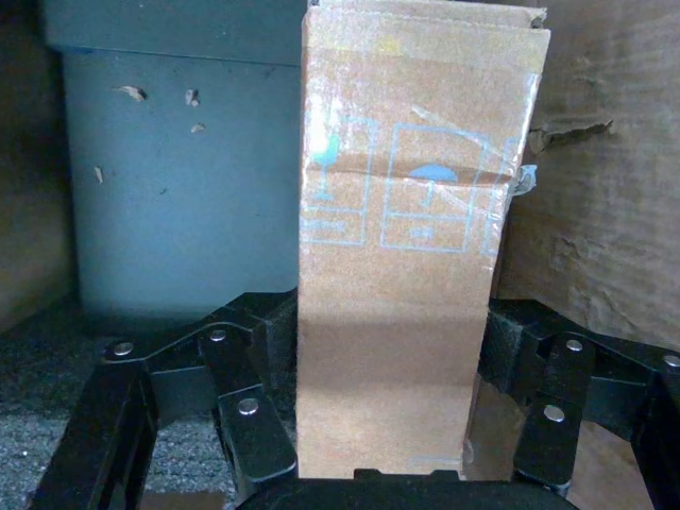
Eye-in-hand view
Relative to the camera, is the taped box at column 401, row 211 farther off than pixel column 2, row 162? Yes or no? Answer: No.
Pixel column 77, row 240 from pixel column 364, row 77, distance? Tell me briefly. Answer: Approximately 26 cm.
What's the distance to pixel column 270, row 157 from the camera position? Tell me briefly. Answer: 29 cm, roughly.
